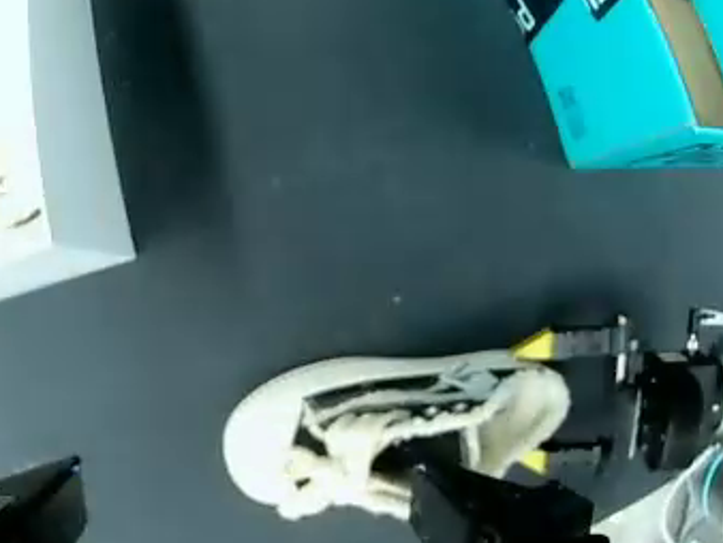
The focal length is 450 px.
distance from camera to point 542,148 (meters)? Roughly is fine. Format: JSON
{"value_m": 0.38}

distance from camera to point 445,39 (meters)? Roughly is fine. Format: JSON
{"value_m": 0.36}

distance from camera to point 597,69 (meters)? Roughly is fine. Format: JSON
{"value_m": 0.31}

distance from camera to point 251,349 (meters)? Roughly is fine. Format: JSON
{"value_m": 0.33}

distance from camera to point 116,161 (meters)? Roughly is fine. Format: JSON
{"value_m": 0.31}

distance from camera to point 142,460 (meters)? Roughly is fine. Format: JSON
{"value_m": 0.31}

